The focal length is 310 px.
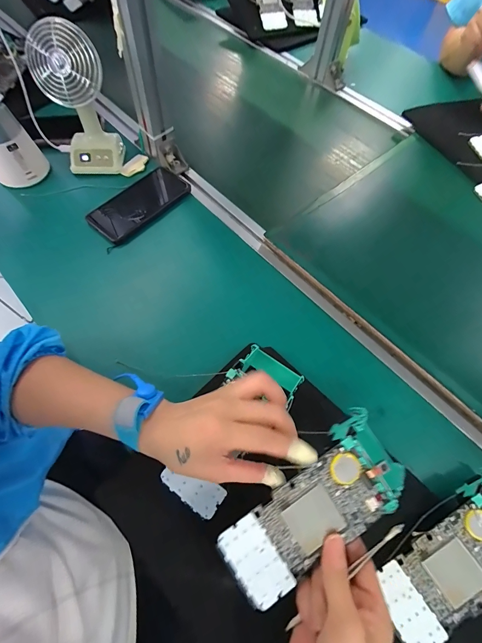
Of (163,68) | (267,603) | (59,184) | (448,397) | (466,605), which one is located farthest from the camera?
(59,184)

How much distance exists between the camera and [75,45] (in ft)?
1.272

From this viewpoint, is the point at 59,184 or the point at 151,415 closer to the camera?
the point at 151,415

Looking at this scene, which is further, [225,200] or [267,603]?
[225,200]

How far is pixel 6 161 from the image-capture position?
19.13 inches

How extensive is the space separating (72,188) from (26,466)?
17.06 inches

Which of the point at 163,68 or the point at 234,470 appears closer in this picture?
the point at 234,470

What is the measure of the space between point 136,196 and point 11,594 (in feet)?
2.006

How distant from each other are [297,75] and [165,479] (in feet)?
2.875

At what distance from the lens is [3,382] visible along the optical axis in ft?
0.903

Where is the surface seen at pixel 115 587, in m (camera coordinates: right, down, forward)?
(-0.150, 0.320, 0.373)

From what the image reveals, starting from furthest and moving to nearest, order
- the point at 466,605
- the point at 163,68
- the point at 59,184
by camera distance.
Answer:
the point at 59,184 → the point at 163,68 → the point at 466,605

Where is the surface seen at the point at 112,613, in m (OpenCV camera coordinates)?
(-0.145, 0.329, 0.350)

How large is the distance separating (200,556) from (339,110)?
3.064 ft

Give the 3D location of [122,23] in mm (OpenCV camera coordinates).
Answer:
(-150, -378, 394)

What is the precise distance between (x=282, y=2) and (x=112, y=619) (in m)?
1.243

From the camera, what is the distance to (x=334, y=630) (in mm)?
210

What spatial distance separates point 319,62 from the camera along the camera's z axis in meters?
0.694

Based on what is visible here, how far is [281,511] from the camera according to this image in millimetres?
246

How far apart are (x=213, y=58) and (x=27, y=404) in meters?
0.965

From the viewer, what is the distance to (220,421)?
0.236 m

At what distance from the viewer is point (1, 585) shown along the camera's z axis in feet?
0.776

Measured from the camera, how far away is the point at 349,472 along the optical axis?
254 mm
